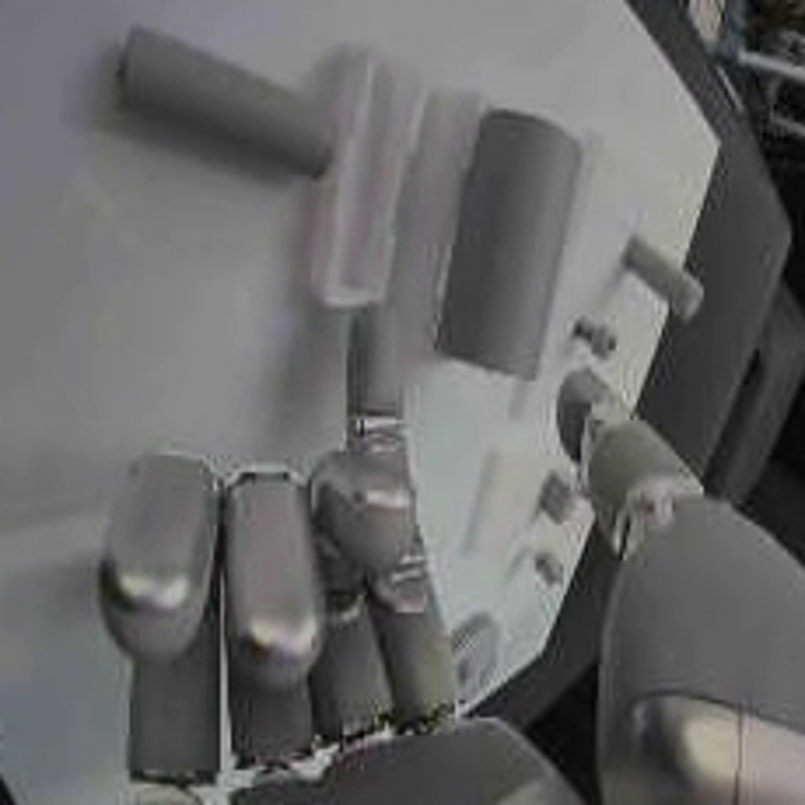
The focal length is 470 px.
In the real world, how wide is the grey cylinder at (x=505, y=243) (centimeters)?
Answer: 3.1 centimeters
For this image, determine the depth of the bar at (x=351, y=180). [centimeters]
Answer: 11.3 centimeters
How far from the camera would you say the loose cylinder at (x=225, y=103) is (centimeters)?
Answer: 8.0 centimeters
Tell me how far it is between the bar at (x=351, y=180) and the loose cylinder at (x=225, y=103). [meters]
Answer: 0.039 meters
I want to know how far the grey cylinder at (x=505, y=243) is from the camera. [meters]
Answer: 0.127 meters
